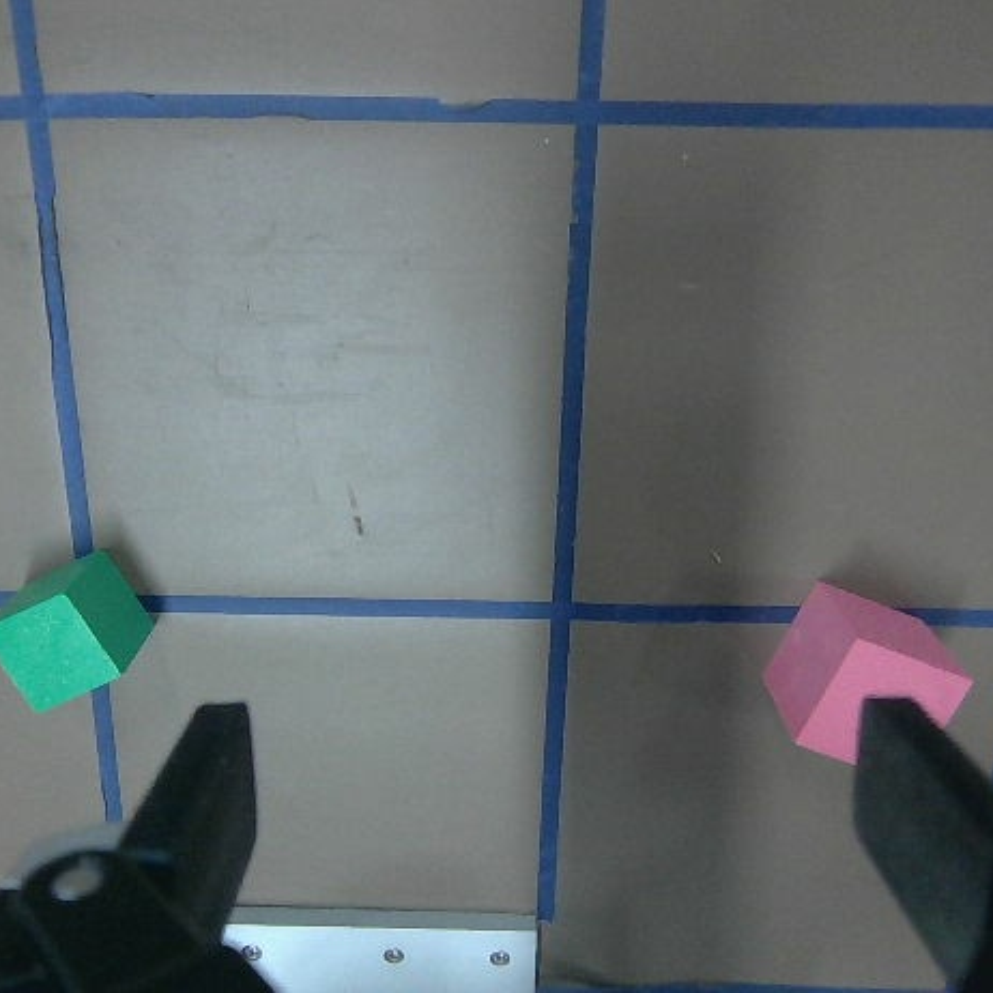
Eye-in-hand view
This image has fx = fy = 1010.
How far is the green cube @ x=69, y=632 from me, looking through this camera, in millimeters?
Approximately 455 millimeters.
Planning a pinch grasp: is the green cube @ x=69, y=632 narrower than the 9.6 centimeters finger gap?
Yes.
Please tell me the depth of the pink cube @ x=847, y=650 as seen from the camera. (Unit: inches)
Roughly 18 inches from the viewpoint.
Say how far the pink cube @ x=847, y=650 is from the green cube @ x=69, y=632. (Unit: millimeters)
About 350 millimeters.
